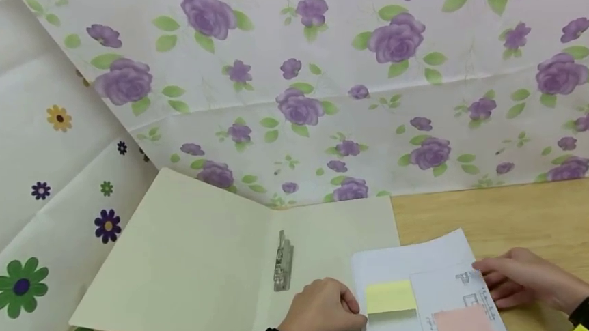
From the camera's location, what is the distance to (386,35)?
49.1 cm

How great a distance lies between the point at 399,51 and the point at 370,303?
45.5 cm

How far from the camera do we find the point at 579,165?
1.992 feet

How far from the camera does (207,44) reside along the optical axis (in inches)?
22.14

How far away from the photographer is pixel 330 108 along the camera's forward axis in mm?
598

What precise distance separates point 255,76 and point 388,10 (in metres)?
0.249

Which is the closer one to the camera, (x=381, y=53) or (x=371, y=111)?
(x=381, y=53)

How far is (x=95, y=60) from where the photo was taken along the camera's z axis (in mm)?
542

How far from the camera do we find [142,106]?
24.52 inches

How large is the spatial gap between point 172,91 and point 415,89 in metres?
0.422

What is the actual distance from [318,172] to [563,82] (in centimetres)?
48.9

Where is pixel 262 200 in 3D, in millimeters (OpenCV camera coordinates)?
(-68, 87, 780)

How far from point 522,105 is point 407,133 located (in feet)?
0.687

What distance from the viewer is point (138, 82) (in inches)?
23.35

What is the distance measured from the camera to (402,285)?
55.2cm

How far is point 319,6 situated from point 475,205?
0.514m

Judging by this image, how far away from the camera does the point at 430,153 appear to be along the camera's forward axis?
64.0 cm

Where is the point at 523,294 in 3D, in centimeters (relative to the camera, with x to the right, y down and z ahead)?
(34.0, 21.4, 45.9)

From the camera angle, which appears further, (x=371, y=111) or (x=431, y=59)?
(x=371, y=111)

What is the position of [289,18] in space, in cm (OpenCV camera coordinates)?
(-0.6, -24.5, 50.0)
